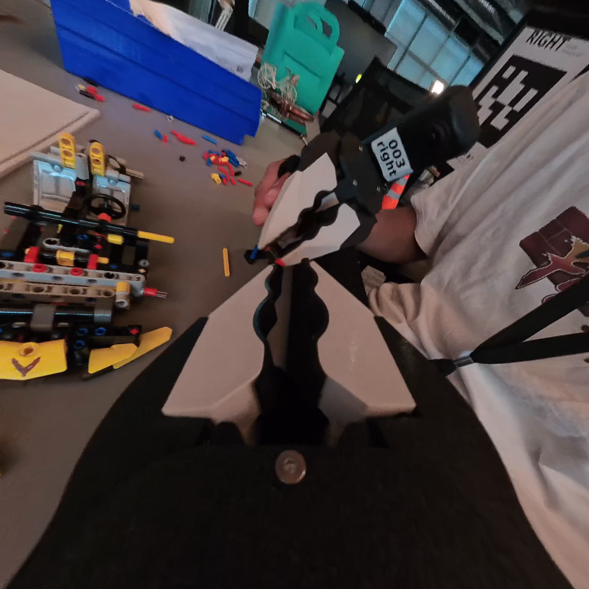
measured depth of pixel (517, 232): 24.6 centimetres
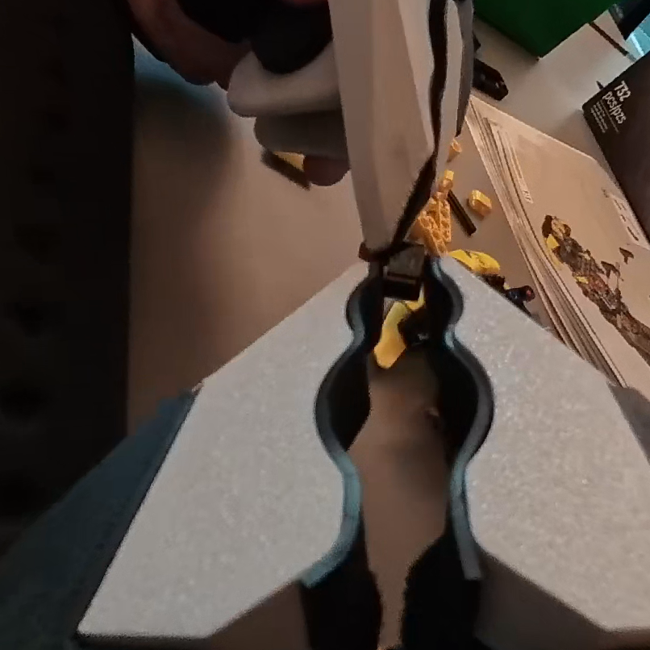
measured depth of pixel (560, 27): 55.0 centimetres
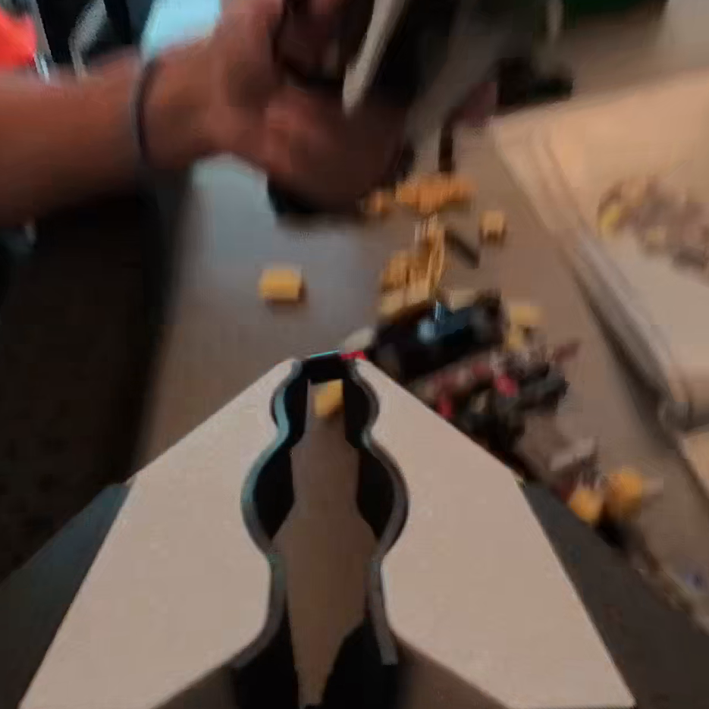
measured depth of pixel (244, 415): 11.1 centimetres
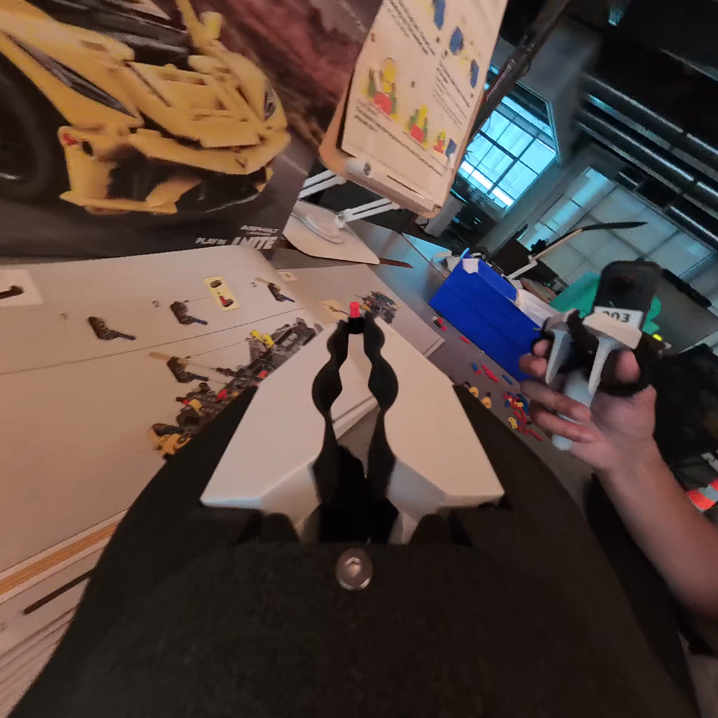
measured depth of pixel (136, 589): 5.0 centimetres
